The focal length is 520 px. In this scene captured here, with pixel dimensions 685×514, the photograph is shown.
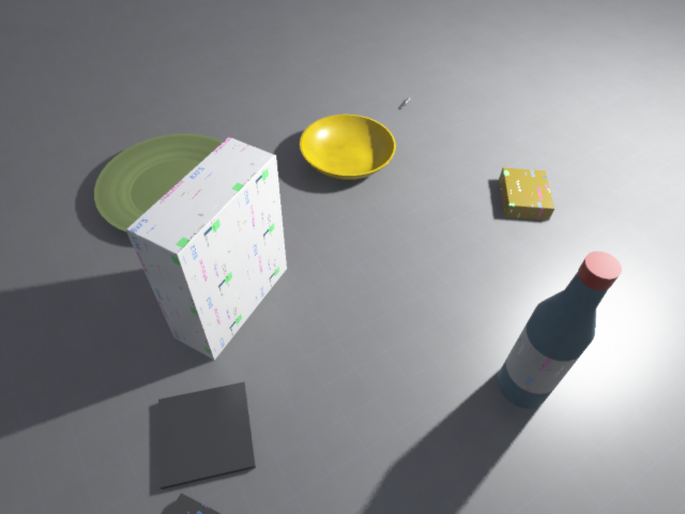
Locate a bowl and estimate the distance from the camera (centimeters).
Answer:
(347, 146), 88.1 centimeters

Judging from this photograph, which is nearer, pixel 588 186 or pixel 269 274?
pixel 269 274

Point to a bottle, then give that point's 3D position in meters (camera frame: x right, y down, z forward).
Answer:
[557,333], at (0.202, 0.072, 0.488)

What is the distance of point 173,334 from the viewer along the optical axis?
2.085 ft

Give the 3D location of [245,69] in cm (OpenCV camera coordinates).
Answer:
(-19.3, -37.4, 103.0)

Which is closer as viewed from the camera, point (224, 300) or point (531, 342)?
point (531, 342)

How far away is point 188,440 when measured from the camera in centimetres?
55.8

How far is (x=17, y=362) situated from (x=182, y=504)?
27.9 centimetres

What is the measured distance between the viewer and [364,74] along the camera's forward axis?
1.028 meters

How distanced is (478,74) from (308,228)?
53.4cm

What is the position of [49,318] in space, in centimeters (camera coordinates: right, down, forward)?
(-37.2, 7.8, 65.8)

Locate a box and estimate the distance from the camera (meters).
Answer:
(214, 245), 0.521 meters

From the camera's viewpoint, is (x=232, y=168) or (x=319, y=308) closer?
(x=232, y=168)

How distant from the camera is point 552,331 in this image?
49.0 centimetres

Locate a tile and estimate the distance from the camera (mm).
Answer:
[204, 435], 562 mm

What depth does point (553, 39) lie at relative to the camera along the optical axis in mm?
1135

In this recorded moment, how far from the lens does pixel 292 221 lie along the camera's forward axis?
774 millimetres

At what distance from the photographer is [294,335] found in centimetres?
65.1

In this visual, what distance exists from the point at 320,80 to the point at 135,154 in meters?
0.383

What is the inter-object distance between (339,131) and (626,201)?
477 mm

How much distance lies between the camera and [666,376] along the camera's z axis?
0.628 metres
